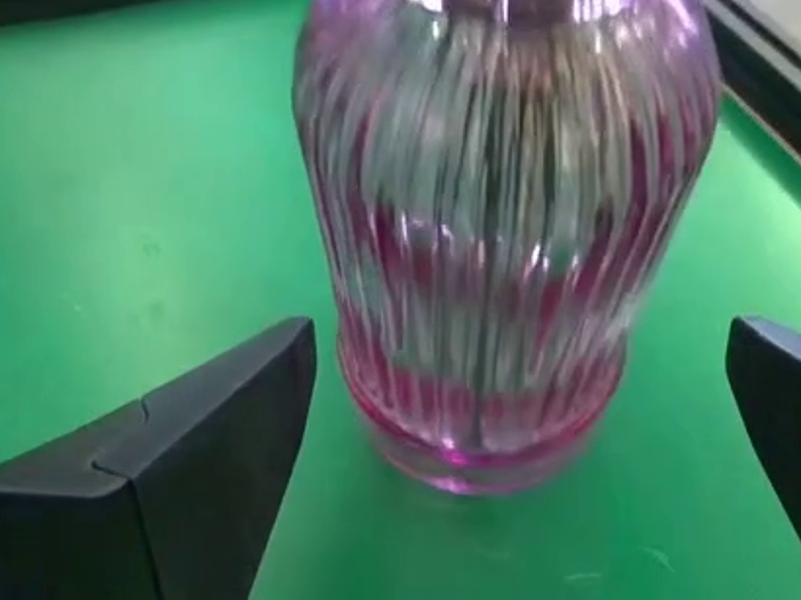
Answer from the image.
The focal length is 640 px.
Prompt: From the wrist cam's point of view, where is the pink vase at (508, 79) relative to the gripper's aim, horizontally and vertically?
Response: 0.7 centimeters left; 4.7 centimeters up

Prompt: Estimate the distance from the camera to the pink vase.
Response: Around 7.5 centimeters

